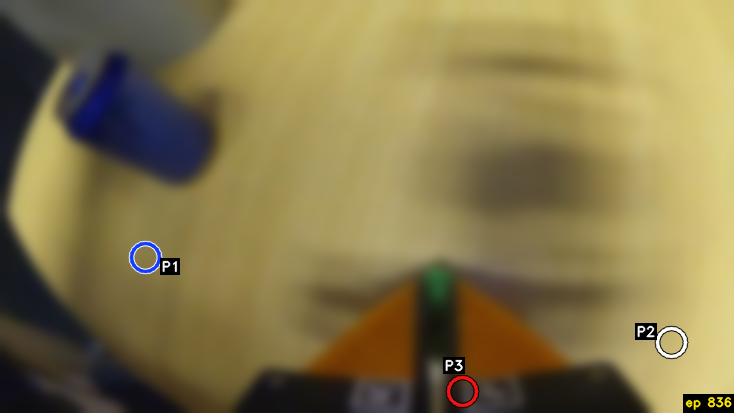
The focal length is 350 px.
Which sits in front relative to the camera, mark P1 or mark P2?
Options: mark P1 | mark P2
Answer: mark P2
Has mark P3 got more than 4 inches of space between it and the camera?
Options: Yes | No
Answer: No
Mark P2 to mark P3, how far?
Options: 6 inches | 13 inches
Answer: 6 inches
